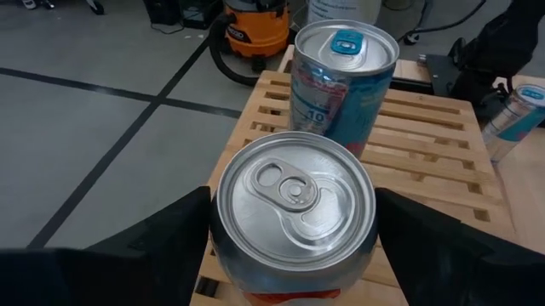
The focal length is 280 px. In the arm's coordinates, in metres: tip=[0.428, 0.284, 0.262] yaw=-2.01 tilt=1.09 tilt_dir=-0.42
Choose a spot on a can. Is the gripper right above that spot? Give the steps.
Can: pixel (294, 212)
Spot straight below the gripper: (299, 203)
Offset right in the picture ≈ -0.003 m
Offset up in the picture ≈ -0.011 m
Picture right, in the arm's axes = (cos(yaw), sin(yaw)) = (cos(-2.01), sin(-2.01)) = (-0.425, -0.905)
Picture up, in the arm's axes = (-sin(yaw), cos(yaw)) = (0.905, -0.425)
Move = offset right · picture right + offset up · picture up = -0.003 · (-0.425, -0.905) + (-0.011) · (0.905, -0.425) = (-0.009, 0.007) m
New position = tip + move = (0.428, 0.284) + (-0.009, 0.007) = (0.419, 0.291) m
Distance to move = √((-0.009)² + 0.007²) = 0.011 m
Lined up (within 0.02 m)? 0.011 < 0.02, so yes
